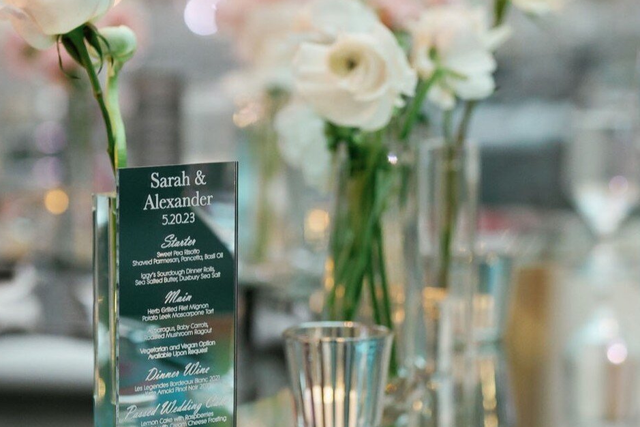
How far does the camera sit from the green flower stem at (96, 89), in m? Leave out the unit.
1.31

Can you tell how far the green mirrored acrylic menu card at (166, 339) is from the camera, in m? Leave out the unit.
1.29

